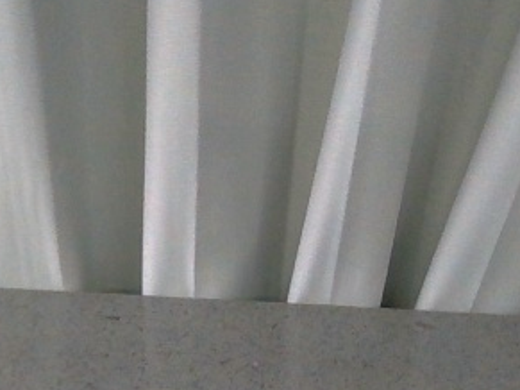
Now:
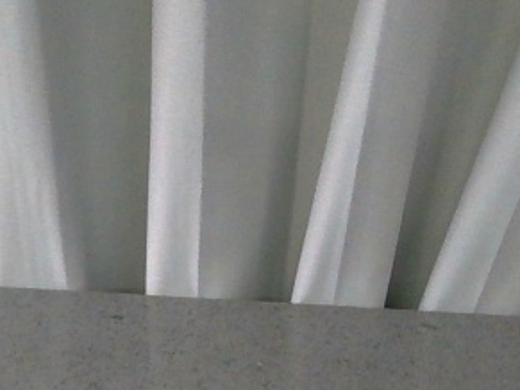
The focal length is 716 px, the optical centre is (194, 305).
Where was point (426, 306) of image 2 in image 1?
[422, 305]
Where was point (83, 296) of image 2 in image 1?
[78, 296]
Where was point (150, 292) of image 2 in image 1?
[147, 292]
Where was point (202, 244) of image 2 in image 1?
[198, 244]
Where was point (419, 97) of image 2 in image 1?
[413, 96]
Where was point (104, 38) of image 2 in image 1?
[99, 39]
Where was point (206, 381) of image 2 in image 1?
[202, 382]
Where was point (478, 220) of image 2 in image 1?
[473, 219]
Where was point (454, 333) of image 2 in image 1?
[451, 332]
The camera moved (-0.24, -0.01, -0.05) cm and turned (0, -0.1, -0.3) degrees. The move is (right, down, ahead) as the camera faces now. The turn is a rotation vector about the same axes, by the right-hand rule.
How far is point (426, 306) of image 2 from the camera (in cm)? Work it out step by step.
In image 1: (422, 305)
Lens distortion: small
Corrected for the turn = (422, 305) rotated by (0, 0.1, 0.3) degrees = (423, 306)
Disparity in x = 423 - 426 = -3 px, too small to triangulate
Estimated depth: about 66.3 cm
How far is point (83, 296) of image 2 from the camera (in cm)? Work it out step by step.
In image 1: (78, 296)
Lens distortion: small
Corrected for the turn = (78, 296) rotated by (0, 0.1, 0.3) degrees = (79, 295)
Disparity in x = 79 - 83 = -4 px, too small to triangulate
Estimated depth: about 67.0 cm
